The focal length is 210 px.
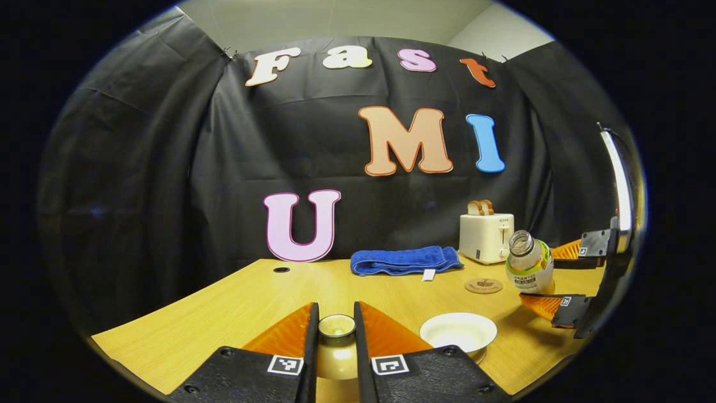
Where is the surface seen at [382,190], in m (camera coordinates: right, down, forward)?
(0.094, -0.045, 0.765)

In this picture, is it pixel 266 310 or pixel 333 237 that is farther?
pixel 333 237

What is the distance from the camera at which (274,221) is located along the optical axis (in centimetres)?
74.5

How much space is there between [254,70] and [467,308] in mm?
1389

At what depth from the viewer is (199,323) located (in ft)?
0.642

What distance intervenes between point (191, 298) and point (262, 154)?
2.218 ft

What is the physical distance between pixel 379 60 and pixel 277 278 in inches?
45.99

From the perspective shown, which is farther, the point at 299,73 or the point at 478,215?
the point at 299,73

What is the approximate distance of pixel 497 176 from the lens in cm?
75.9

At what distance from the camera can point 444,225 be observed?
750 mm

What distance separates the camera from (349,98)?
0.789 metres

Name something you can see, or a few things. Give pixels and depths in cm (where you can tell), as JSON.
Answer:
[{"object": "toaster", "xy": [486, 238], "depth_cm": 50.5}, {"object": "teacup lid", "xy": [336, 327]}]

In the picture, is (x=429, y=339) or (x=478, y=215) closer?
(x=429, y=339)

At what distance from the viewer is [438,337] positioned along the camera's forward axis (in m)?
0.193

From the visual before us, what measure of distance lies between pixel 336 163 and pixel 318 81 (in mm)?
498

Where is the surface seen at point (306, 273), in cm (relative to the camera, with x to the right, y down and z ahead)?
(-14.9, 24.0, 55.2)

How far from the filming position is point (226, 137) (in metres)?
0.725

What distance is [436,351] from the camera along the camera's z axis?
61 millimetres
